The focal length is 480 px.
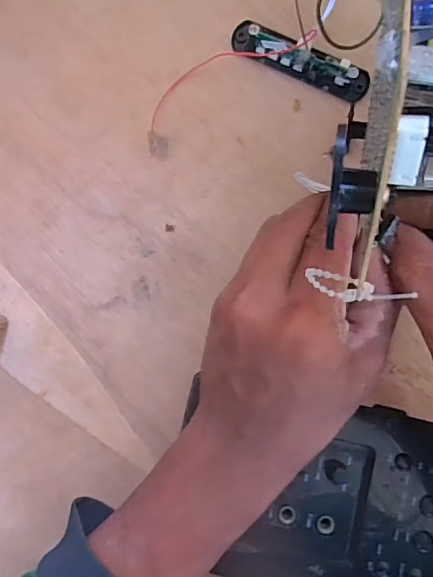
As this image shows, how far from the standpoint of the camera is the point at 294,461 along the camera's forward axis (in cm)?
23.1

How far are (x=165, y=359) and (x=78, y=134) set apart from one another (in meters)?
0.172

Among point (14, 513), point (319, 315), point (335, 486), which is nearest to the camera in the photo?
point (319, 315)

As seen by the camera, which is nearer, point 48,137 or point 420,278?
point 420,278

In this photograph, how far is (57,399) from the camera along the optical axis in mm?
332

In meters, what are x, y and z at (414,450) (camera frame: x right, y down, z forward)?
(0.114, 0.093, 0.287)

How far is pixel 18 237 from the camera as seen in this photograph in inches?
13.25

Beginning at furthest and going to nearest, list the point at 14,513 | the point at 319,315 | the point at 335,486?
the point at 14,513, the point at 335,486, the point at 319,315

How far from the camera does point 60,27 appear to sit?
342 millimetres

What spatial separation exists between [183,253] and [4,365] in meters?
0.146

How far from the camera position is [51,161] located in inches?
13.36

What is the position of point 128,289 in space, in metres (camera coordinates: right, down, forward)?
(-0.062, 0.001, 0.339)

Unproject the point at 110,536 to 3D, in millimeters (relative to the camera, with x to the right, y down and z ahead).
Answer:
(-55, 127, 254)

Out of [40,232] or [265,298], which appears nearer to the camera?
[265,298]

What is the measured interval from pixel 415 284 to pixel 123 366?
0.203 m

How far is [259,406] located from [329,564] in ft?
0.423

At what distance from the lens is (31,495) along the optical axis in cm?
33.0

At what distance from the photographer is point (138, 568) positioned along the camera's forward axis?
0.240m

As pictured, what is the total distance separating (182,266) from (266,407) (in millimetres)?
148

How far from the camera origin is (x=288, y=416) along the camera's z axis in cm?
21.7

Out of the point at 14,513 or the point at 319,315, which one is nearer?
the point at 319,315

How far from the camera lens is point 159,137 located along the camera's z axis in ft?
1.112

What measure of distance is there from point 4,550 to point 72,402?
0.106m
